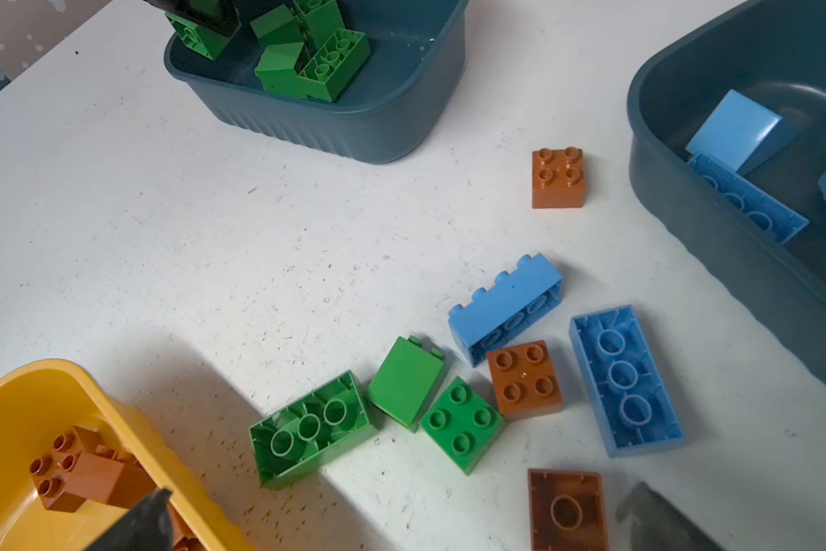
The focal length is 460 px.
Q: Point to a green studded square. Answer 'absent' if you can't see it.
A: (x=463, y=423)
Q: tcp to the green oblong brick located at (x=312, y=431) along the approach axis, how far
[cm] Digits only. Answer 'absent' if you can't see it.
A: 12.7
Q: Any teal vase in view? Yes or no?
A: No
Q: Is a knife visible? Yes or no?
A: No
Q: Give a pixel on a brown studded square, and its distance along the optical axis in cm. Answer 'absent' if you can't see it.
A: (x=527, y=380), 23.8 centimetres
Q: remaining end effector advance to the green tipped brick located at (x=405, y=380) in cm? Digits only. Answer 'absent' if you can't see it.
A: 13.7
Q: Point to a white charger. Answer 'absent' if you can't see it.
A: absent
